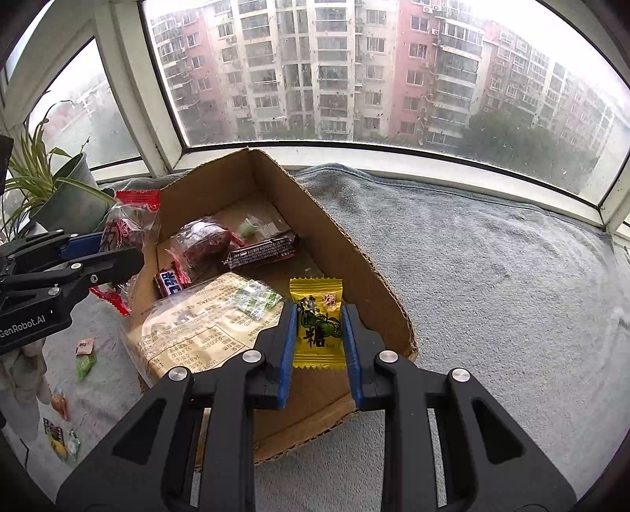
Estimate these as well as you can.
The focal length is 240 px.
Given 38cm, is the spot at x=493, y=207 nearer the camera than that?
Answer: yep
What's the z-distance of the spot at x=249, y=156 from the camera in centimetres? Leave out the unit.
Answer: 25.1
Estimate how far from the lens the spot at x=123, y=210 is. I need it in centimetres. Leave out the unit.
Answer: 12.7
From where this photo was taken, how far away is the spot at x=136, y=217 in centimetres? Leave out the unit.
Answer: 13.3
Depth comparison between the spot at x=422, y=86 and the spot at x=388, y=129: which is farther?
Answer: spot at x=388, y=129
